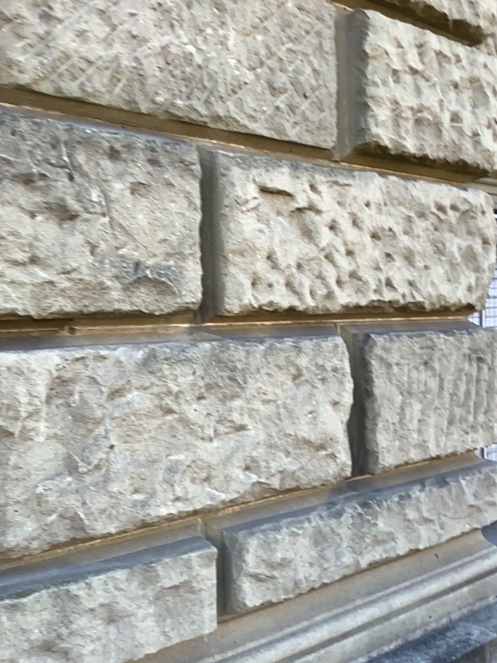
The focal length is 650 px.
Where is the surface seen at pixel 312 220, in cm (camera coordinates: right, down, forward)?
(19, -32, 189)

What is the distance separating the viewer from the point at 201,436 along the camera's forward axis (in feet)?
5.42

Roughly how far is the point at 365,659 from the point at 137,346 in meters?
1.21

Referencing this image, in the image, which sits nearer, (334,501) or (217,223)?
(217,223)

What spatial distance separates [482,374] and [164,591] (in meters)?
1.41

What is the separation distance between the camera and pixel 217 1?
1.74 m

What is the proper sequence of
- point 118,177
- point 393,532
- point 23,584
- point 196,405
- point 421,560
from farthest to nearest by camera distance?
point 421,560 → point 393,532 → point 196,405 → point 118,177 → point 23,584

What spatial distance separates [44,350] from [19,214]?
296mm

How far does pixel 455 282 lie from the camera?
2336 millimetres

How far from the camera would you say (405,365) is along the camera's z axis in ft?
7.04

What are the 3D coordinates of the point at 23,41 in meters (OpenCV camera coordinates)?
(-0.50, -0.64, 1.41)

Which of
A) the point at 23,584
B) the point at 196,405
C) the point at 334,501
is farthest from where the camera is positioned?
the point at 334,501

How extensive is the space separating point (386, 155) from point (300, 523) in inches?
48.0

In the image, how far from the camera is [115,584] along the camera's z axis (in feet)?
4.90

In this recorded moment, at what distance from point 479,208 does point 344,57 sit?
790mm

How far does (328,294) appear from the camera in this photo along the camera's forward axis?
1.94m

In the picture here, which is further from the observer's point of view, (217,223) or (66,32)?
(217,223)

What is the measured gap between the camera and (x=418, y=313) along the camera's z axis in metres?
2.28

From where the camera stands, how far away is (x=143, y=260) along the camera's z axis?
1.56 metres

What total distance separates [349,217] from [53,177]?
94 centimetres

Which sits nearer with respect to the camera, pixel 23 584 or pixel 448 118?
pixel 23 584

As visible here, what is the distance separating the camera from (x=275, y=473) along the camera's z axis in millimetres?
1806

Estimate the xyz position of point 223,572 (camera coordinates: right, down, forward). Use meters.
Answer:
(-0.06, 0.62, 1.71)
